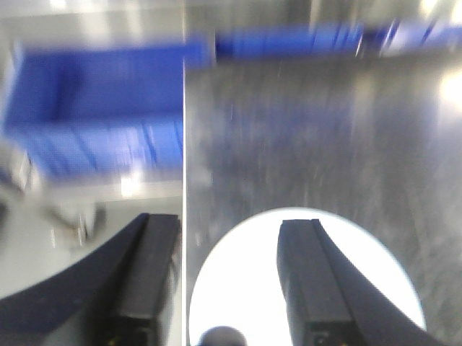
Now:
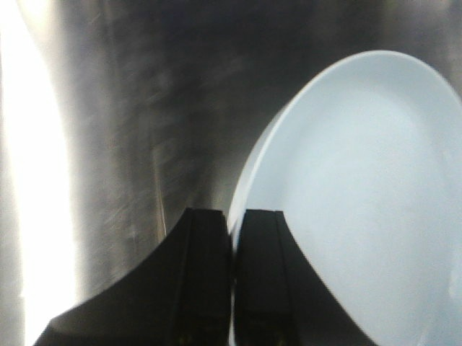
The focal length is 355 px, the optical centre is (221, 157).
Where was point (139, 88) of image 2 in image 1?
[262, 139]
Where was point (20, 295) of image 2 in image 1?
[195, 242]
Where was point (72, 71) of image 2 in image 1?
[227, 129]
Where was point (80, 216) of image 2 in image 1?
[228, 204]
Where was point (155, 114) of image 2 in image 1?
[271, 153]
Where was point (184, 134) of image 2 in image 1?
[287, 165]
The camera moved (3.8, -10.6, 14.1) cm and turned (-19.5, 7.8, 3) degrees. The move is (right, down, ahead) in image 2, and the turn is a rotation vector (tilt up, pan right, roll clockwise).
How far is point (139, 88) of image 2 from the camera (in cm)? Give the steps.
In image 1: (262, 139)
Lens distortion: small
Without the rotation = (262, 139) rotated by (19.5, -7.8, -3) degrees = (210, 10)
Disparity in y = 10 - 88 = -78 px
Pixels from centre = 10 - 157 = -147 px
Depth = (focal length * move down - pixels from centre * move ahead) / disparity = (355 * (-10.6) - (-147) * 14.1) / (-78) = (-3763 - (-2072.7)) / (-78) = -1690.3 / (-78) = 21.7 cm
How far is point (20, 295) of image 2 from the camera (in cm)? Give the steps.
In image 1: (195, 242)
Lens distortion: small
Without the rotation = (195, 242) rotated by (19.5, -7.8, -3) degrees = (148, 122)
Disparity in y = 122 - 295 = -173 px
Pixels from centre = 122 - 157 = -35 px
Depth = (focal length * move down - pixels from centre * move ahead) / disparity = (355 * (-10.6) - (-35) * 14.1) / (-173) = (-3763 - (-493.5)) / (-173) = -3269.5 / (-173) = 18.9 cm
